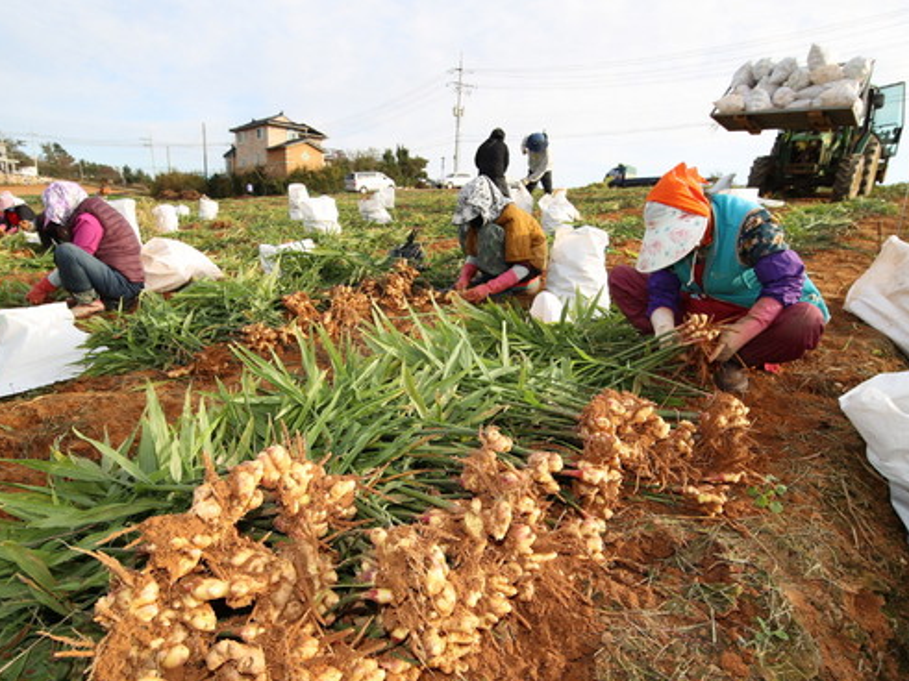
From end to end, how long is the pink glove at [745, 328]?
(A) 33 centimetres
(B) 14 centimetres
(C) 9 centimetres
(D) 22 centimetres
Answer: A
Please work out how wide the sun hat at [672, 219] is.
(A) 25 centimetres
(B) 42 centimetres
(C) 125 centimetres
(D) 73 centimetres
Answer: A
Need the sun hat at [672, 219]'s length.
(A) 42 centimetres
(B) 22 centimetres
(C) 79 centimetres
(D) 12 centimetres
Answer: A
